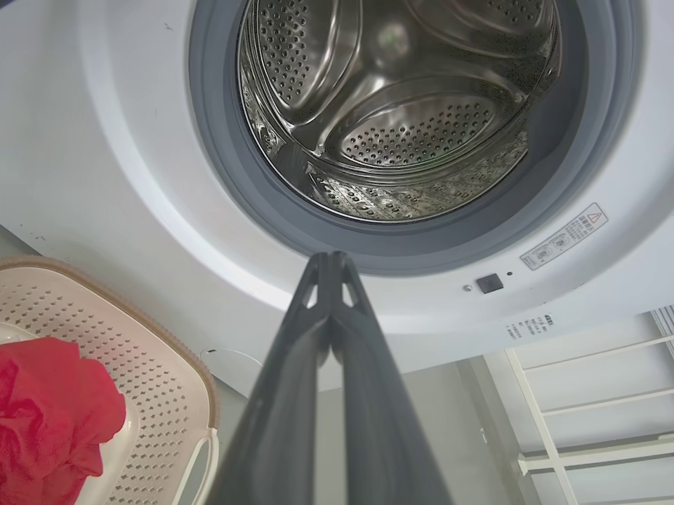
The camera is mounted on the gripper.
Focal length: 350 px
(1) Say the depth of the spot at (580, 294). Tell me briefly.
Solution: Close to 342 millimeters.
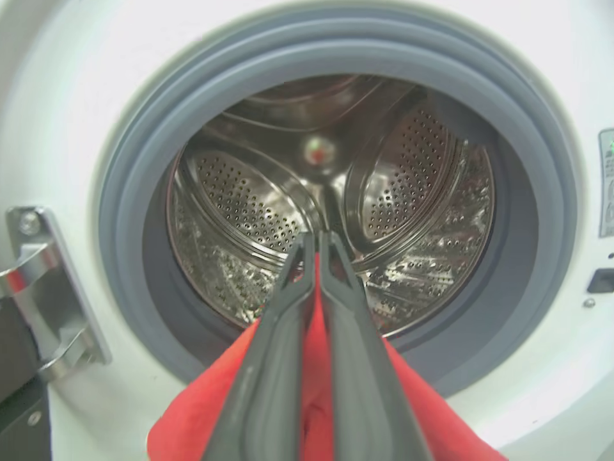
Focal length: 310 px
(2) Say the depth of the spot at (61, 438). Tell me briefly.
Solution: Close to 293 millimeters.
